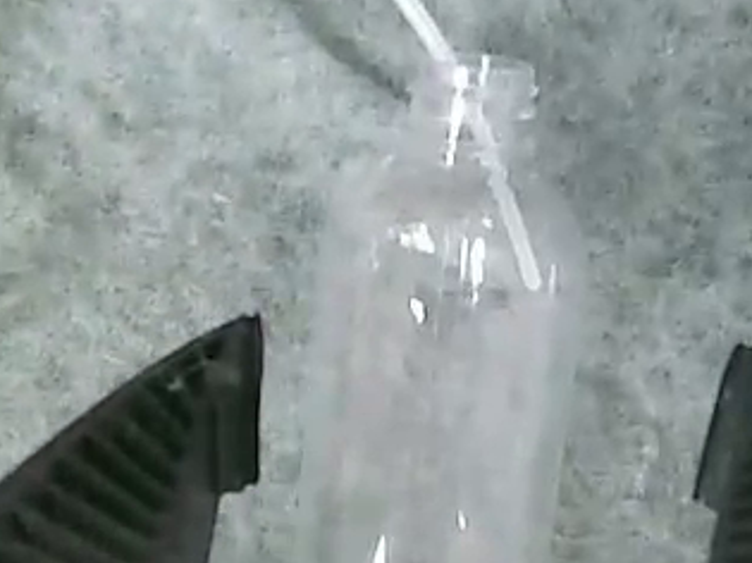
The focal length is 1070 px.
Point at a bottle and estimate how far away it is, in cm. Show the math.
Location: (438, 351)
Edge pixels: (310, 400), (561, 415)
Size in pixels = sqrt((561 - 310)**2 + (415 - 400)**2) = 251 px
Actual size ~ 4.5 cm
Depth = focal length * actual size / size in pixels = 1070 * 4.5 / 251 = 19.2 cm
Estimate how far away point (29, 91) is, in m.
0.178
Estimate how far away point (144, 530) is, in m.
0.098
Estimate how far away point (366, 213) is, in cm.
18.3
